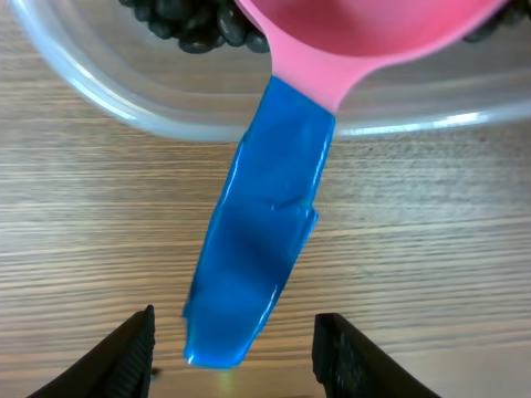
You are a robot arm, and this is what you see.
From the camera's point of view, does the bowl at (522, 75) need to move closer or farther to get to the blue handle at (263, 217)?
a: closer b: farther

a

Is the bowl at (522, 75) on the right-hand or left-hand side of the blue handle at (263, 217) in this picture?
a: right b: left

a

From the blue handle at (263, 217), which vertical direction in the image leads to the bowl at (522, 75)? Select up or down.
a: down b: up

b

